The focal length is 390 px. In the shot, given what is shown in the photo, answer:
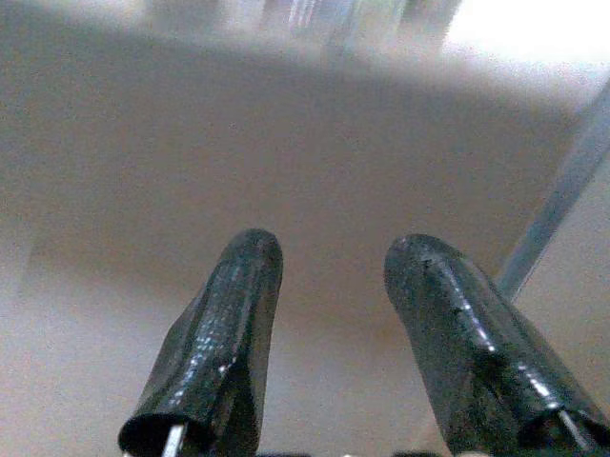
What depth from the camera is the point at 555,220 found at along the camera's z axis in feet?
0.56

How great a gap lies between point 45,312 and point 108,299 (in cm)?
5.8

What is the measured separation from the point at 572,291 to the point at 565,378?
0.531ft

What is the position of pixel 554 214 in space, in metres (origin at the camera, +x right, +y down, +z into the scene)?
(0.110, -0.005, 0.170)

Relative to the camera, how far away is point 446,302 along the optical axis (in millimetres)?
69

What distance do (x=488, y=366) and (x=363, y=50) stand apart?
0.12 metres

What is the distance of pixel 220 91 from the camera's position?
0.523 feet

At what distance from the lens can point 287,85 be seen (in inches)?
6.08

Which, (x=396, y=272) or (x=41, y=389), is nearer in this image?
(x=396, y=272)

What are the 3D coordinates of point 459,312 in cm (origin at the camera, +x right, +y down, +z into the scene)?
(2.6, 1.5, 6.5)

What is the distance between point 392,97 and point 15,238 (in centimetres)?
22.0

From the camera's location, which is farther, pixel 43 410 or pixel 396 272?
pixel 43 410

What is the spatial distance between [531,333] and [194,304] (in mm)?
55

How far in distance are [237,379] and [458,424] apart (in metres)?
0.04

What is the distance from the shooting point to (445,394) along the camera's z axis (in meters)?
0.07

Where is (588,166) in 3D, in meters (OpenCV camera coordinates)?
(0.116, -0.025, 0.157)

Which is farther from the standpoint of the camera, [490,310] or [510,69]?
[510,69]

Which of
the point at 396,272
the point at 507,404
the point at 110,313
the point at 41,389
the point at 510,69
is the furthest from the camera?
the point at 41,389

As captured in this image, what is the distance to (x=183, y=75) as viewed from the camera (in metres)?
0.16

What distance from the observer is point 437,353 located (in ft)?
0.24

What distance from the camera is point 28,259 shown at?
0.767 ft

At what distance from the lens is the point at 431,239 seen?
0.09m

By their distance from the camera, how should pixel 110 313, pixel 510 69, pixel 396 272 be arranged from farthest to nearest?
pixel 110 313 > pixel 510 69 > pixel 396 272
